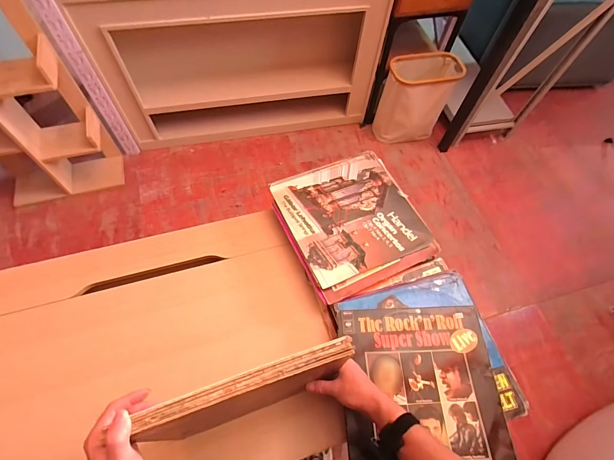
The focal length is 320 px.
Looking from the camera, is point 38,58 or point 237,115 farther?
point 237,115

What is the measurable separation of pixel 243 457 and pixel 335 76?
72.78 inches

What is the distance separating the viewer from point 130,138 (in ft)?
6.07

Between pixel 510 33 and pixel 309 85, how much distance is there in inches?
39.11

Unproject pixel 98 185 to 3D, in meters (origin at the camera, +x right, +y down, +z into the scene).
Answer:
(-1.179, -0.247, 1.842)

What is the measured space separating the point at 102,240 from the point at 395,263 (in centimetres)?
157.5

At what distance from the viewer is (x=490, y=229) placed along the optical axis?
173.9 cm

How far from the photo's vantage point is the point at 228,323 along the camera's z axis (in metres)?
0.78

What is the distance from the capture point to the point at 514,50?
140.6 centimetres

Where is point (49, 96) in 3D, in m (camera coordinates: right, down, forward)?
(-1.668, -0.861, 2.146)

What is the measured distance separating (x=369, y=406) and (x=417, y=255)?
1.275 feet

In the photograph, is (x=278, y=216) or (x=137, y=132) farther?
(x=137, y=132)

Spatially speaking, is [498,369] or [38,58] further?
[38,58]

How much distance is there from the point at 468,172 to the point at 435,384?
60.16 inches

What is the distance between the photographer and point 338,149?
6.485 ft

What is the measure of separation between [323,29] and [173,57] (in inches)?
30.75

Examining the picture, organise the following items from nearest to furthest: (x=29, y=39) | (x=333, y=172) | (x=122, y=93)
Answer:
1. (x=333, y=172)
2. (x=29, y=39)
3. (x=122, y=93)

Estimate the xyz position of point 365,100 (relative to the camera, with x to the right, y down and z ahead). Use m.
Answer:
(0.345, -0.755, 1.923)

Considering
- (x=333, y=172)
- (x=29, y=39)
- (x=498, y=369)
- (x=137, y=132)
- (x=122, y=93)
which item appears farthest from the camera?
(x=137, y=132)

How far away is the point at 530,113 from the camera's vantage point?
1817 mm

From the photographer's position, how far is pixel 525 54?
1573 mm

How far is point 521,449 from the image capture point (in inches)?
50.86

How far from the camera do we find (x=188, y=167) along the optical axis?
6.263 ft
